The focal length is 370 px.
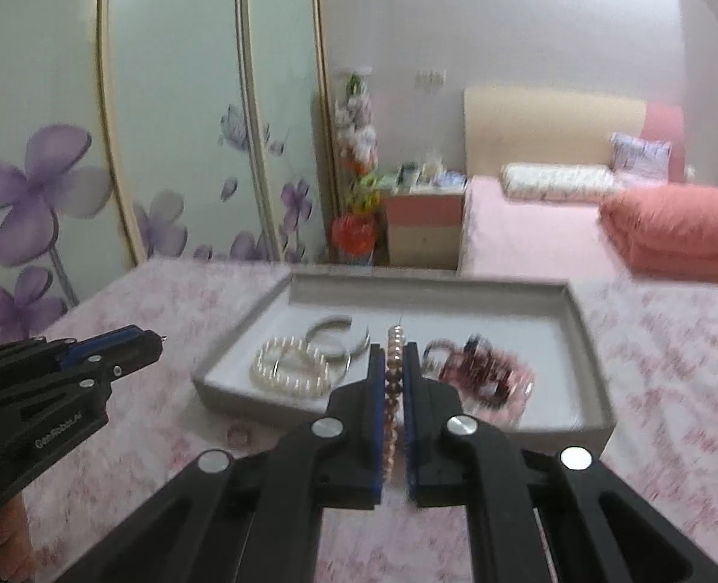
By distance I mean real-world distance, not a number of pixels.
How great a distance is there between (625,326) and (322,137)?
7.260 ft

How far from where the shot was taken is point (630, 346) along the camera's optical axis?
0.963 ft

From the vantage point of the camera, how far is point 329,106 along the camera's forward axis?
2156 millimetres

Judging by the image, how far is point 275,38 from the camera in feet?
5.05

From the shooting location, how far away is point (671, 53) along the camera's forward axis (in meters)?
1.31

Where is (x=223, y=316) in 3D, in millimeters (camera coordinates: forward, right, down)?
(441, -171, 33)

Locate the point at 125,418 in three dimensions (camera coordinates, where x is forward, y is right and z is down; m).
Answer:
(0.287, -0.225, 0.124)

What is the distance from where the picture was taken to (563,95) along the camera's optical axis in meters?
1.70

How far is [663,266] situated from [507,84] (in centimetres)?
148.9

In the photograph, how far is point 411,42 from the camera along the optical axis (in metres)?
1.87

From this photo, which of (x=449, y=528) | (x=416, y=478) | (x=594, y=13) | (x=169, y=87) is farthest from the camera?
(x=594, y=13)

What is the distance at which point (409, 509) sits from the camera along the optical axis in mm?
203

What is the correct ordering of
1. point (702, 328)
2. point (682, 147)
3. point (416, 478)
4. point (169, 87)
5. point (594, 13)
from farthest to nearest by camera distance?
point (682, 147)
point (594, 13)
point (169, 87)
point (702, 328)
point (416, 478)

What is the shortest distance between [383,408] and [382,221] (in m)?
2.21

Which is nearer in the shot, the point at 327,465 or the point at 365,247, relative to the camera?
the point at 327,465

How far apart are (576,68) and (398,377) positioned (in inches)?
94.25

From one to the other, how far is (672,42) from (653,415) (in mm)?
2627

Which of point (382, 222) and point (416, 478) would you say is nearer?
point (416, 478)

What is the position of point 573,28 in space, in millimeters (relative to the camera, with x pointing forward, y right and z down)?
(1511, 1256, -1573)

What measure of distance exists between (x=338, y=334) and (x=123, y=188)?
89.1cm

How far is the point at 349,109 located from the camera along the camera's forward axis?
6.530 feet

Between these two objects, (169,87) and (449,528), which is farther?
(169,87)

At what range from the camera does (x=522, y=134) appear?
6.175 feet
